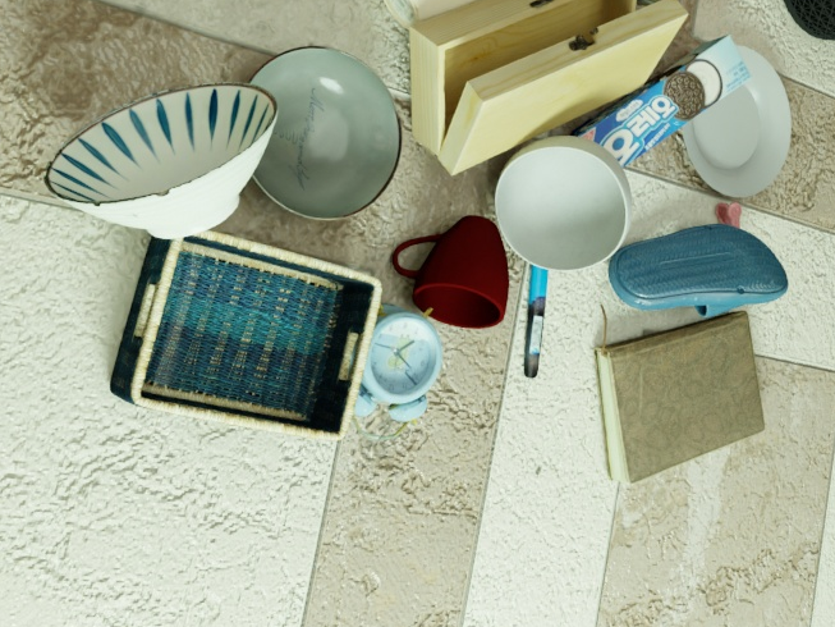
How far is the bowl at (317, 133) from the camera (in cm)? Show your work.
Edge pixels: (326, 47), (326, 220)
Real size ≈ 14.9 cm
Size in the image = 220 - 47 = 173 px
Focal length ≈ 1170 px
Depth = focal length × real size / size in the image = 1170 × 14.9 / 173 = 100.8 cm
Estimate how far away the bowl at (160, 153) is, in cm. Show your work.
Edge pixels: (52, 160), (260, 160)
Real size ≈ 16.0 cm
Size in the image = 260 - 52 = 208 px
Depth = focal length × real size / size in the image = 1170 × 16.0 / 208 = 90.0 cm
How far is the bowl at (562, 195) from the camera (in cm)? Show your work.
Edge pixels: (494, 203), (631, 203)
Real size ≈ 13.4 cm
Size in the image = 631 - 494 = 137 px
Depth = focal length × real size / size in the image = 1170 × 13.4 / 137 = 114.4 cm
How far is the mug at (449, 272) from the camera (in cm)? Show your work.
Edge pixels: (390, 260), (507, 260)
Real size ≈ 10.9 cm
Size in the image = 507 - 390 = 117 px
Depth = focal length × real size / size in the image = 1170 × 10.9 / 117 = 109.0 cm
